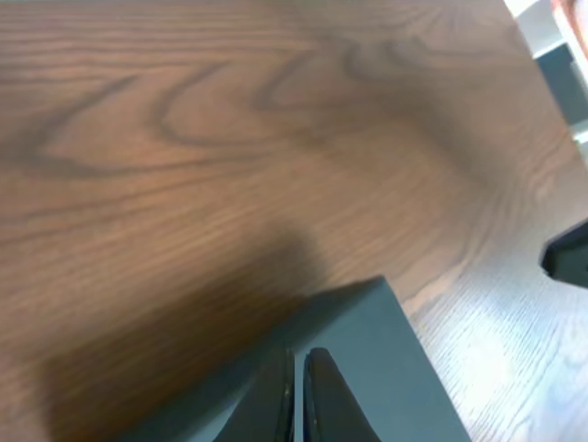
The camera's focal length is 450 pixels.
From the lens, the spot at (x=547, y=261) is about 0.207 m away.
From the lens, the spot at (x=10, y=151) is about 0.268 m away.
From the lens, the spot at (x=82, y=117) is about 0.300 m away.
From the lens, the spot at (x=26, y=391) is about 0.241 m away.
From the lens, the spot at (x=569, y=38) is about 1.009 m away.
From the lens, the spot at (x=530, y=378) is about 0.526 m away.
